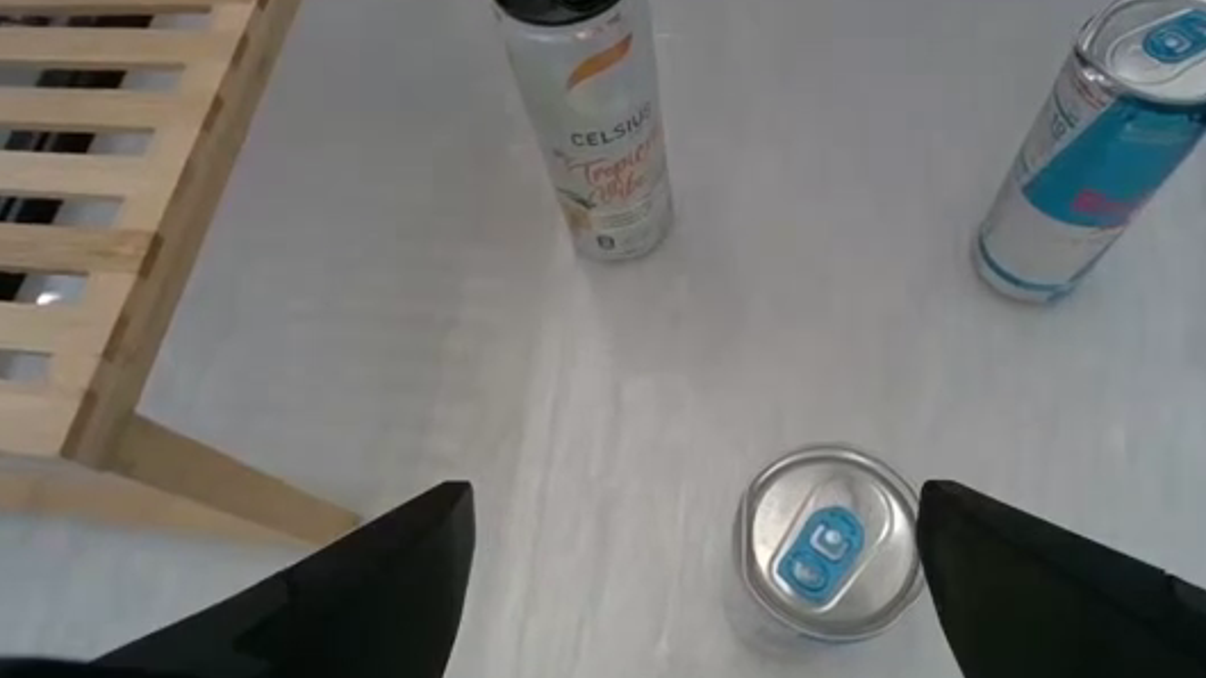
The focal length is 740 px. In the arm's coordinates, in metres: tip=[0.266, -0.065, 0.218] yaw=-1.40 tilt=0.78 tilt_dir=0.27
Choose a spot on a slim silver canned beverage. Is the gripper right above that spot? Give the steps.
Slim silver canned beverage: pixel (1163, 60)
Where the gripper would land: (698, 646)
Gap right in the picture ≈ 0.157 m
Gap up in the picture ≈ 0.166 m
Picture right, in the arm's axes = (cos(yaw), sin(yaw)) = (cos(-1.40), sin(-1.40)) = (0.170, -0.985)
Picture up, in the arm's axes = (-sin(yaw), cos(yaw)) = (0.985, 0.170)
Move = gap right × picture right + gap up × picture up = 0.157 × (0.170, -0.985) + 0.166 × (0.985, 0.170) = (0.190, -0.126) m
Goal = tip + move = (0.266, -0.065) + (0.190, -0.126) = (0.456, -0.191) m
Distance to move = √(0.190² + (-0.126)²) = 0.228 m
Lined up (within 0.02 m)? 0.228 ≥ 0.02, so no
